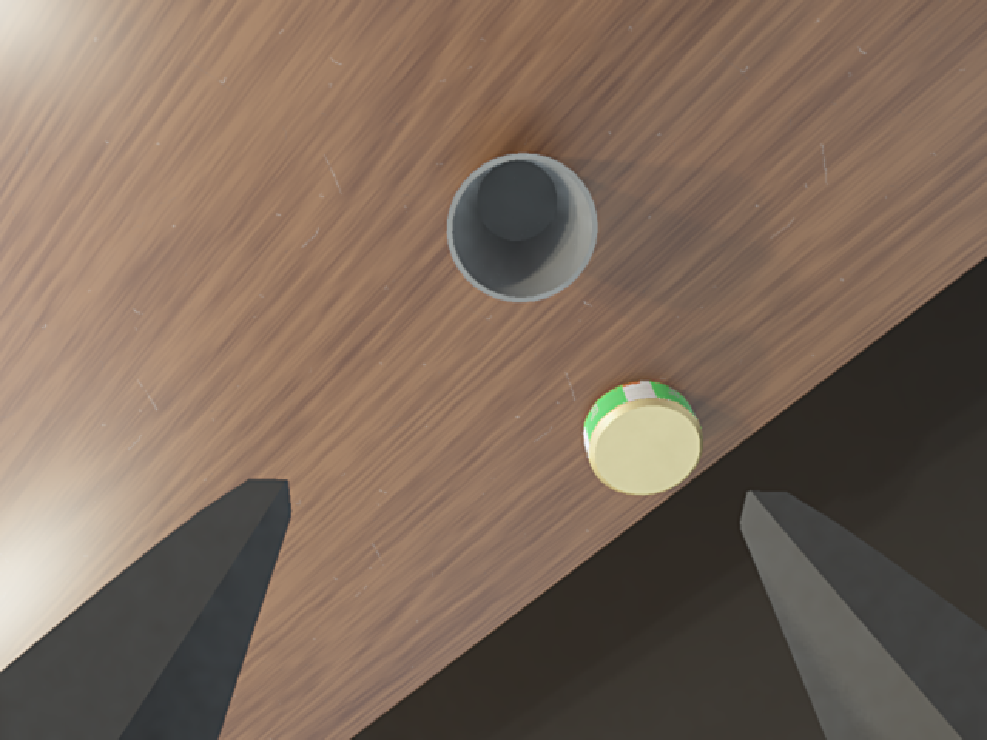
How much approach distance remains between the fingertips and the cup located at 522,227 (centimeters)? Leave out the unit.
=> 33.3
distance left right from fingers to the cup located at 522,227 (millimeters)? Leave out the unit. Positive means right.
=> 17
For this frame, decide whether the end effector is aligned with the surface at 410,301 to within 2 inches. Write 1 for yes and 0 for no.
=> 0
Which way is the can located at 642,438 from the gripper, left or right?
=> right
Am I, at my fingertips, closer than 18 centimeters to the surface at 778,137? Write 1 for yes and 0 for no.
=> 0
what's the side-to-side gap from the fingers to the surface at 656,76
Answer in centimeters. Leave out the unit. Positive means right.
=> 9.8
